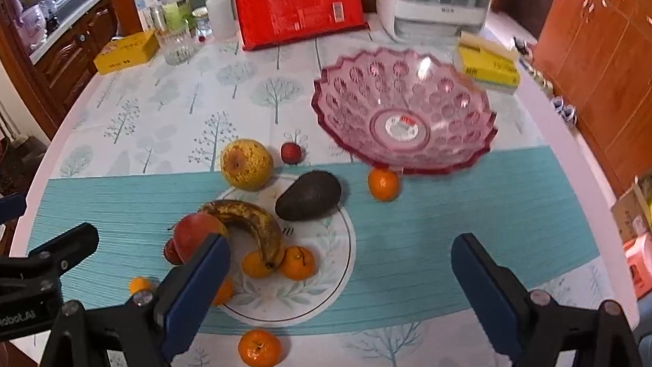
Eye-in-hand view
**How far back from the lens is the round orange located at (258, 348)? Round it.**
The round orange located at (258, 348) sits 23 cm from the camera.

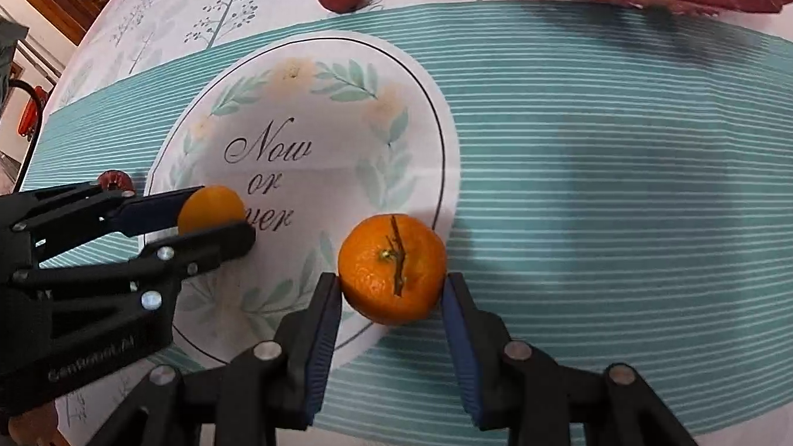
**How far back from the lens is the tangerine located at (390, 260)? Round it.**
The tangerine located at (390, 260) sits 11 cm from the camera.

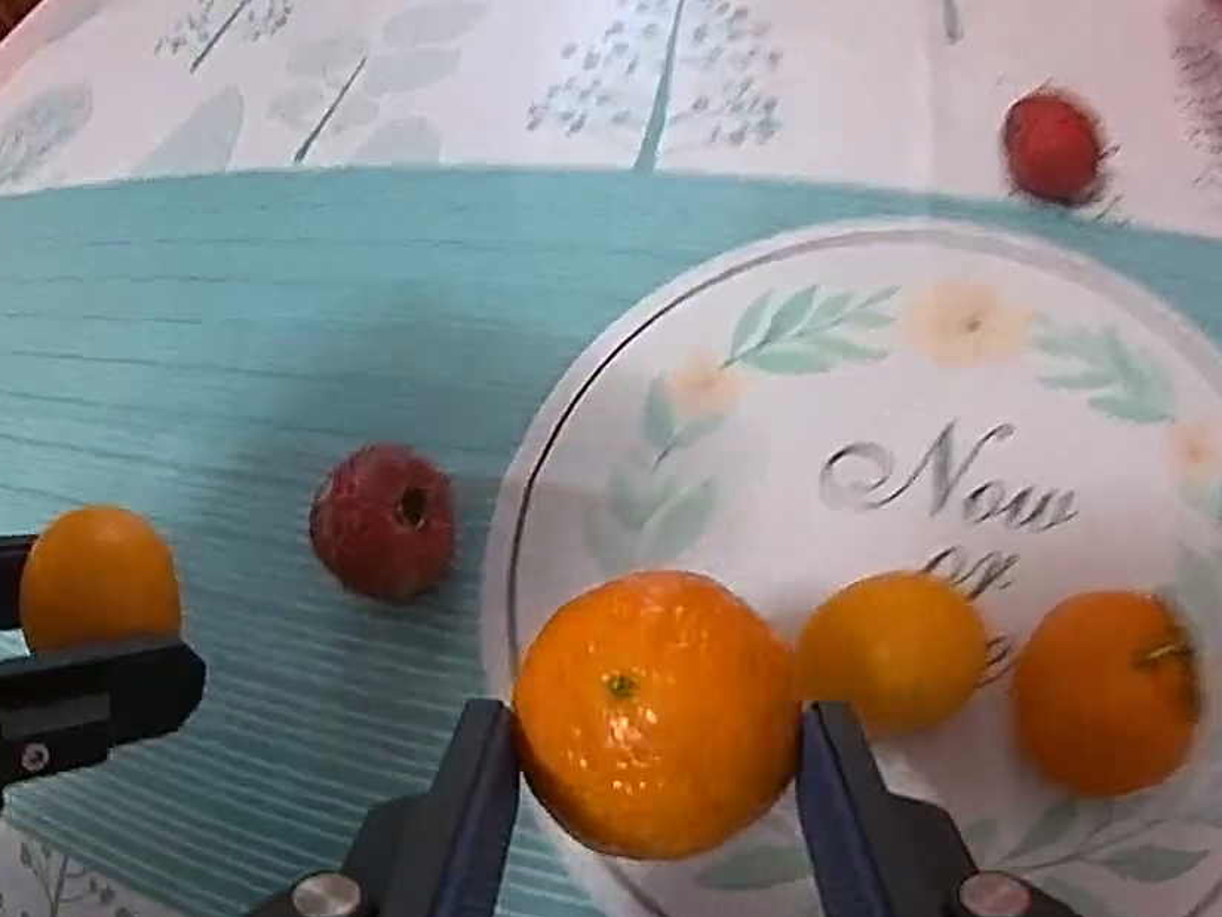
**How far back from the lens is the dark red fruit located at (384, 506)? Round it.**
The dark red fruit located at (384, 506) sits 18 cm from the camera.

